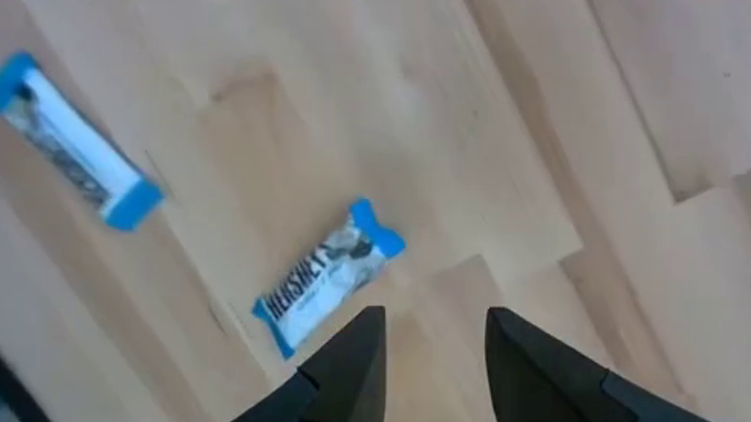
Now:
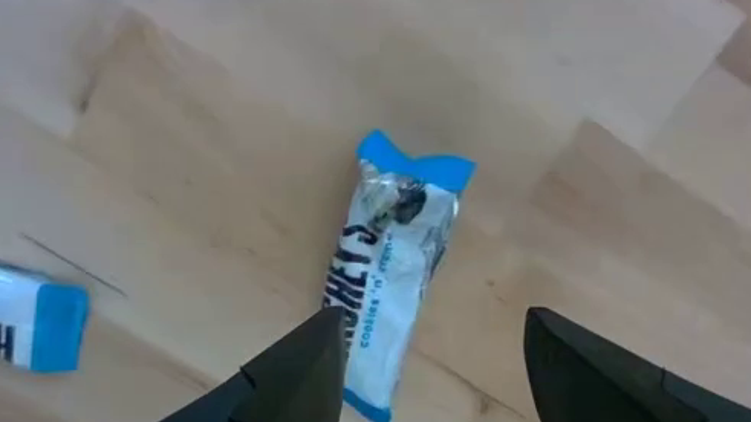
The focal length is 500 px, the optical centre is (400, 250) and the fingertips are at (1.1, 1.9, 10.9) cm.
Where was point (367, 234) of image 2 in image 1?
[331, 253]
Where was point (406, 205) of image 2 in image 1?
[359, 250]
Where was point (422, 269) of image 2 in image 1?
[350, 286]
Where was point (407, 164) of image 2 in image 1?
[374, 227]
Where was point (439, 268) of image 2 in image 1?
[360, 289]
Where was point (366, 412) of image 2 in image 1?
[281, 345]
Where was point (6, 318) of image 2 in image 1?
[110, 189]
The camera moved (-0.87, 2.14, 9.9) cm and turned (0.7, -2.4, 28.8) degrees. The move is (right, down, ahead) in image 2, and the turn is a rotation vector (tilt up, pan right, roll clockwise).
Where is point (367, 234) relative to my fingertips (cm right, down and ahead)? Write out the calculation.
In image 1: (331, 253)
Lens distortion: small
Without the rotation = (331, 253) rotated by (-0.7, 2.4, -28.8) degrees = (363, 286)
Shift in y = 286 − 234 = 52 px
Pixels from centre = 286 − 250 = 36 px
Depth = (focal length × move down − pixels from centre × move ahead) ÷ shift = (500 × 2.14 − 36 × 9.9) ÷ 52 = (1070 − 356.4) ÷ 52 = 713.6 ÷ 52 = 13.7 cm
Right of the camera = (x − centre x) × depth ÷ focal length = (367 − 400) × 13.7 ÷ 500 = -0.9 cm
Down from the camera = (y − centre y) × depth ÷ focal length = (234 − 250) × 13.7 ÷ 500 = -0.4 cm
From the fingertips = (right, down, depth) − fingertips = (-0.9, -0.4, 13.7) − (1.1, 1.9, 10.9) = (-2.0, -2.3, 2.8) cm
Between the fingers? no
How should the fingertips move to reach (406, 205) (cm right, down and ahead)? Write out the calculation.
In image 1: (359, 250)
Lens distortion: small
Without the rotation = (359, 250) rotated by (-0.7, 2.4, -28.8) degrees = (386, 270)
Shift in y = 270 − 205 = 65 px
Pixels from centre = 270 − 250 = 20 px
Depth = (focal length × move down − pixels from centre × move ahead) ÷ shift = (500 × 2.14 − 20 × 9.9) ÷ 65 = (1070 − 198) ÷ 65 = 872 ÷ 65 = 13.4 cm
Right of the camera = (x − centre x) × depth ÷ focal length = (406 − 400) × 13.4 ÷ 500 = 0.2 cm
Down from the camera = (y − centre y) × depth ÷ focal length = (205 − 250) × 13.4 ÷ 500 = -1.2 cm
From the fingertips = (right, down, depth) − fingertips = (0.2, -1.2, 13.4) − (1.1, 1.9, 10.9) = (-0.9, -3.1, 2.5) cm
Between the fingers? no
